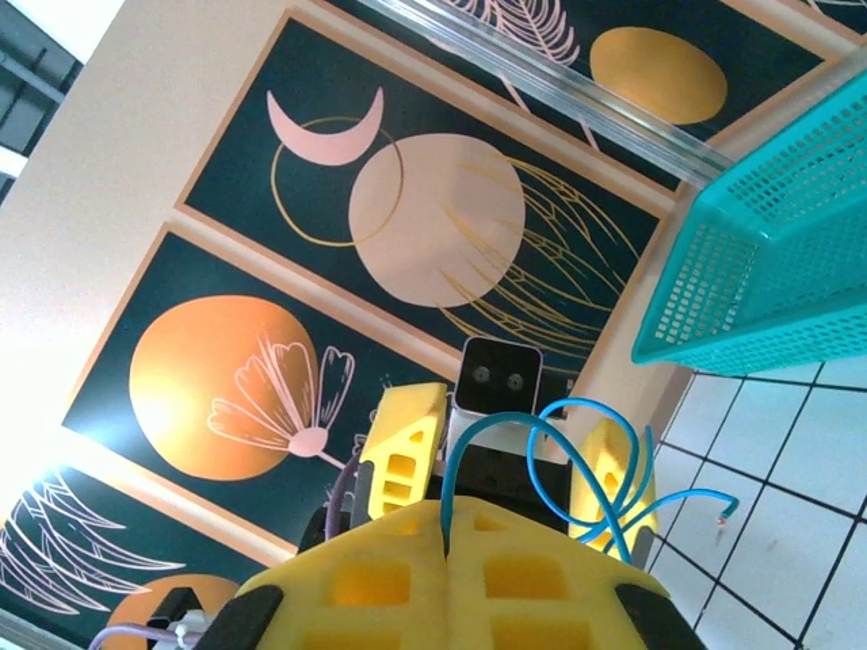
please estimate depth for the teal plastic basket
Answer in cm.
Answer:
Close to 64.5cm.
